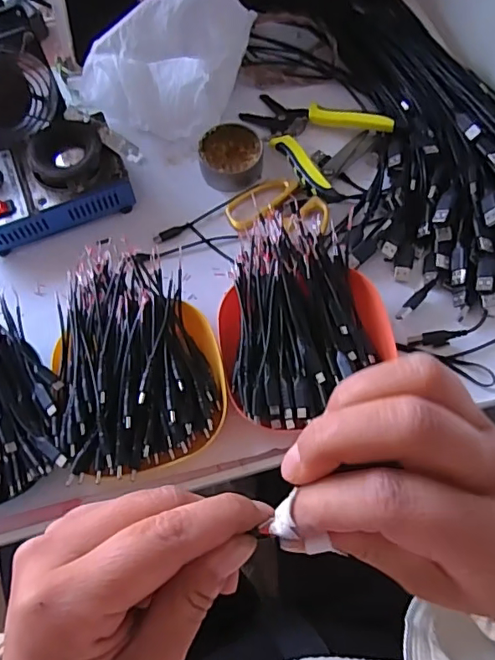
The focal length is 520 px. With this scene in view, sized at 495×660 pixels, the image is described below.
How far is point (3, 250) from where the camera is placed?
49.9 centimetres

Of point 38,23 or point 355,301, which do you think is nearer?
point 355,301

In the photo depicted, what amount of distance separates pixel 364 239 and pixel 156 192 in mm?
213

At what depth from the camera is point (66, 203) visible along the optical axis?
18.86 inches

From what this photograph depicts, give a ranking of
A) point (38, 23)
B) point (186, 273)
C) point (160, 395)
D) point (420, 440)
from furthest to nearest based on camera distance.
point (38, 23) → point (186, 273) → point (160, 395) → point (420, 440)

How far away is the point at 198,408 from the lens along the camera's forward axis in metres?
0.396

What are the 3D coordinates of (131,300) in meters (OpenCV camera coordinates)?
(-0.095, -0.024, 0.425)

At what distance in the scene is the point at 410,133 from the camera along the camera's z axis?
1.678 ft

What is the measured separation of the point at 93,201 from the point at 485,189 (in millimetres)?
352

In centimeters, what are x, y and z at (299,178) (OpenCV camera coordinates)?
(4.9, -14.5, 50.4)

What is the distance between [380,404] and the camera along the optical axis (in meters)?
0.164

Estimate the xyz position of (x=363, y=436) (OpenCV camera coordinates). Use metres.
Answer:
(0.035, 0.032, 0.160)

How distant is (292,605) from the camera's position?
454mm

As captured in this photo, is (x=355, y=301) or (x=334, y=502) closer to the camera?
(x=334, y=502)

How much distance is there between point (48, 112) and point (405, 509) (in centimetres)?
53.0

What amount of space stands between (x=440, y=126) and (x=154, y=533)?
478mm

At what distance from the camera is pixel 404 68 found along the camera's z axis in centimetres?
54.6

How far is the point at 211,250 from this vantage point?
0.496 meters

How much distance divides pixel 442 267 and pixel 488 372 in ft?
0.323

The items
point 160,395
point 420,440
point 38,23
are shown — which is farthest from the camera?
point 38,23

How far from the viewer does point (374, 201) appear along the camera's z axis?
49.8 cm

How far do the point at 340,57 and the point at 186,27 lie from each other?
16.6 centimetres

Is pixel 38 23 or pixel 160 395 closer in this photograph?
pixel 160 395
